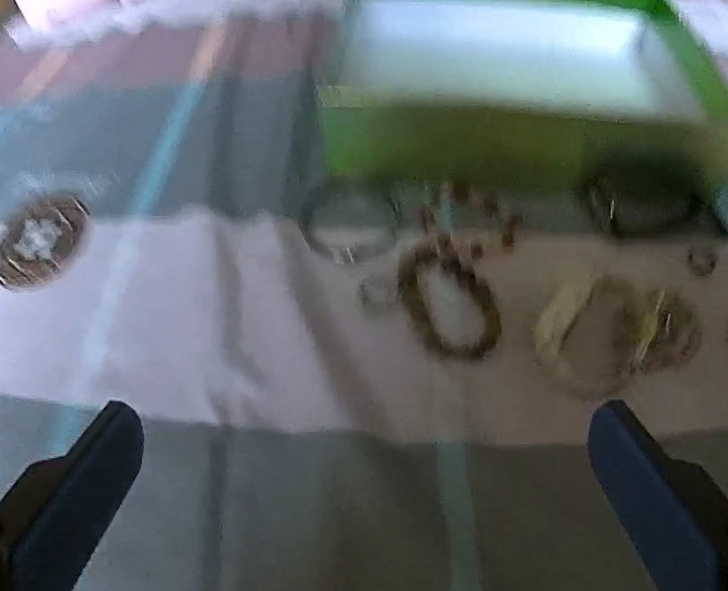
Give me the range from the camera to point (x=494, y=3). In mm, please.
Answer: 420 mm
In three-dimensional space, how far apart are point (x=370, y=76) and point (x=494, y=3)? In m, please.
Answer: 0.134 m
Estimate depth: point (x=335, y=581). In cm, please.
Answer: 21.8 cm
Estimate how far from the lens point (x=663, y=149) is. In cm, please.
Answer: 29.4 cm
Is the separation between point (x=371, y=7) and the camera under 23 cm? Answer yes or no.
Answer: No
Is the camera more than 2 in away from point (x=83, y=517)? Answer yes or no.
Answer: Yes
